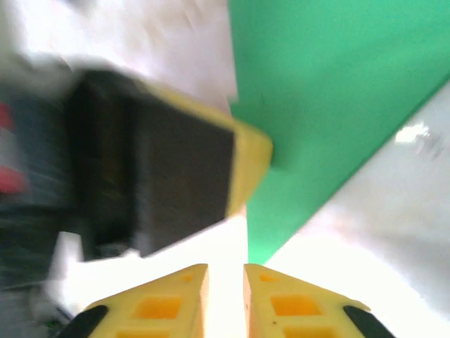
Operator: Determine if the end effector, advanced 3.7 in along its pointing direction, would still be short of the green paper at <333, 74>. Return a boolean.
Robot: False
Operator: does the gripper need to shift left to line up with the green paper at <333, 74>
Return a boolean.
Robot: False
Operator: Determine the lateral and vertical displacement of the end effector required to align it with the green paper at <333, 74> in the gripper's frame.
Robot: 1.7 in to the right and 2.3 in up
